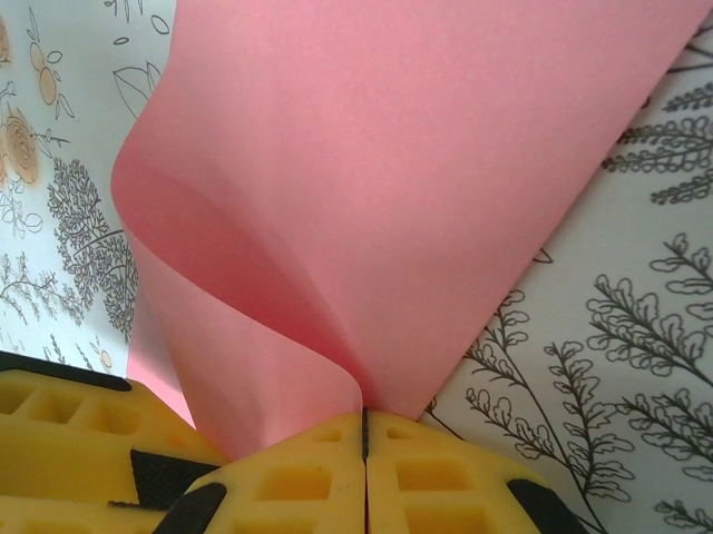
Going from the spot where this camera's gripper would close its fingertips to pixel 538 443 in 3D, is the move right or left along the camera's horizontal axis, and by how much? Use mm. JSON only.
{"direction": "right", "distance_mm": 29}

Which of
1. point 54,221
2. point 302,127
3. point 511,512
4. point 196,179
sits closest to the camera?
point 511,512

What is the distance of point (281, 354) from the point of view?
4.00 inches

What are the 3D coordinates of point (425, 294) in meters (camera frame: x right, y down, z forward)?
(0.012, 0.005, 0.077)

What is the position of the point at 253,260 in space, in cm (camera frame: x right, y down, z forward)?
(-2.5, -0.1, 10.2)

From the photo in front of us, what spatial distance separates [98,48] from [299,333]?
0.10m

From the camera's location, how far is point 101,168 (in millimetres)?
137

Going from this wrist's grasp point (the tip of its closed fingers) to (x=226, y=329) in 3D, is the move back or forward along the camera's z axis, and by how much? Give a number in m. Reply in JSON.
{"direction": "forward", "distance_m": 0.022}

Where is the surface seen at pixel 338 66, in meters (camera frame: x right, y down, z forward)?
(-0.004, -0.035, 0.076)

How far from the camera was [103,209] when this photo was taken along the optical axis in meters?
0.14

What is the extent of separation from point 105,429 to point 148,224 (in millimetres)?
56

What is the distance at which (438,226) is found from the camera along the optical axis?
72 mm

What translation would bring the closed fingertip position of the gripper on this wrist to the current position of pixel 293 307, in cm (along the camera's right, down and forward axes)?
(-1.6, -2.6, 0.4)

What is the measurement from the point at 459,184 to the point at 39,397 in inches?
3.93

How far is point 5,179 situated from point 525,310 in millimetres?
227

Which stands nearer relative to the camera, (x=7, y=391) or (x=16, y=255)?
(x=7, y=391)

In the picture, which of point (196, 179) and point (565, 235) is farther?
point (196, 179)

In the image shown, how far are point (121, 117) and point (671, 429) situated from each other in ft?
0.47

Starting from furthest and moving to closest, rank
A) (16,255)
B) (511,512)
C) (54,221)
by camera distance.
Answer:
(16,255) → (54,221) → (511,512)

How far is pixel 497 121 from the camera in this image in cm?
6.3

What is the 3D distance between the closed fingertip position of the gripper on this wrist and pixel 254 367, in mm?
34

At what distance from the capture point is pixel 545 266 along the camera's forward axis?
2.55 inches

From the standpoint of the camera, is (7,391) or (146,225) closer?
(7,391)

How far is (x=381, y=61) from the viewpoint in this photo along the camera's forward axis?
0.234 ft

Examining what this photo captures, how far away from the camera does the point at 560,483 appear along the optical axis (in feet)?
0.24

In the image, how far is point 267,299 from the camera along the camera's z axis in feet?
0.33

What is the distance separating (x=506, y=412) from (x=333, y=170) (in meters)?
0.05
